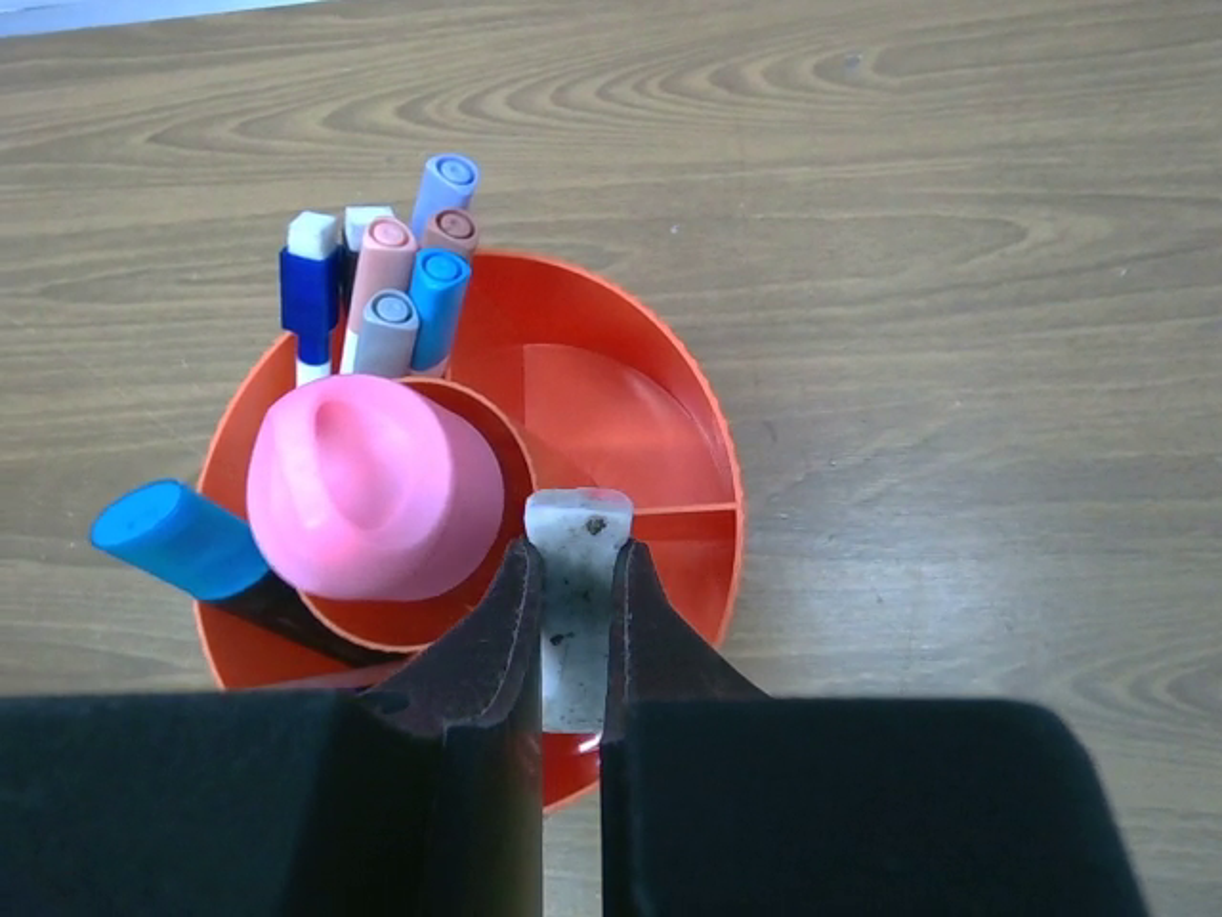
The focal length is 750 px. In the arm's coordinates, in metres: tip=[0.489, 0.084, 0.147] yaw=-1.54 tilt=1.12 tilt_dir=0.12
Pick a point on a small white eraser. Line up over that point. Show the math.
Small white eraser: pixel (577, 526)
Where the gripper would land: (585, 561)
Offset right in the image ≈ 0.001 m
Offset up in the image ≈ 0.006 m
Image right, in the arm's axes = (cos(yaw), sin(yaw)) = (cos(-1.54), sin(-1.54)) = (0.031, -1.000)
Image up, in the arm's axes = (-sin(yaw), cos(yaw)) = (1.000, 0.031)
Move = offset right × image right + offset up × image up = 0.001 × (0.031, -1.000) + 0.006 × (1.000, 0.031) = (0.006, -0.001) m
Target = tip + move = (0.489, 0.084) + (0.006, -0.001) = (0.495, 0.083) m
Length of the move = √(0.006² + (-0.001)²) = 0.006 m
Lined up before the move (within 0.02 m)? 0.006 < 0.02, so yes
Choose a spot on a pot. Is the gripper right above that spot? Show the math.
Pot: pixel (621, 411)
Where the gripper would land: (585, 561)
Offset right in the image ≈ -0.009 m (measured parallel to the ground, though from here the point appears right of the landing spot)
Offset up in the image ≈ 0.061 m
Image right, in the arm's axes = (cos(yaw), sin(yaw)) = (cos(-1.54), sin(-1.54)) = (0.031, -1.000)
Image up, in the arm's axes = (-sin(yaw), cos(yaw)) = (1.000, 0.031)
Move = offset right × image right + offset up × image up = -0.009 × (0.031, -1.000) + 0.061 × (1.000, 0.031) = (0.061, 0.011) m
Target = tip + move = (0.489, 0.084) + (0.061, 0.011) = (0.550, 0.095) m
Length of the move = √(0.061² + 0.011²) = 0.062 m
Lined up (within 0.02 m)? 0.062 ≥ 0.02, so no
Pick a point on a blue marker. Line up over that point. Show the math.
Blue marker: pixel (182, 541)
Where the gripper would land: (585, 561)
Offset right in the image ≈ -0.097 m
Offset up in the image ≈ 0.008 m
Image right, in the arm's axes = (cos(yaw), sin(yaw)) = (cos(-1.54), sin(-1.54)) = (0.031, -1.000)
Image up, in the arm's axes = (-sin(yaw), cos(yaw)) = (1.000, 0.031)
Move = offset right × image right + offset up × image up = -0.097 × (0.031, -1.000) + 0.008 × (1.000, 0.031) = (0.005, 0.097) m
Target = tip + move = (0.489, 0.084) + (0.005, 0.097) = (0.494, 0.181) m
Length of the move = √(0.005² + 0.097²) = 0.097 m
Lined up before the move (within 0.02 m)? 0.097 ≥ 0.02, so no
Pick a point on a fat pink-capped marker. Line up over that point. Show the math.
Fat pink-capped marker: pixel (373, 488)
Where the gripper would land: (585, 561)
Offset right in the image ≈ -0.032 m
Offset up in the image ≈ 0.011 m
Image right, in the arm's axes = (cos(yaw), sin(yaw)) = (cos(-1.54), sin(-1.54)) = (0.031, -1.000)
Image up, in the arm's axes = (-sin(yaw), cos(yaw)) = (1.000, 0.031)
Move = offset right × image right + offset up × image up = -0.032 × (0.031, -1.000) + 0.011 × (1.000, 0.031) = (0.010, 0.032) m
Target = tip + move = (0.489, 0.084) + (0.010, 0.032) = (0.499, 0.116) m
Length of the move = √(0.010² + 0.032²) = 0.034 m
Lined up before the move (within 0.02 m)? 0.034 ≥ 0.02, so no
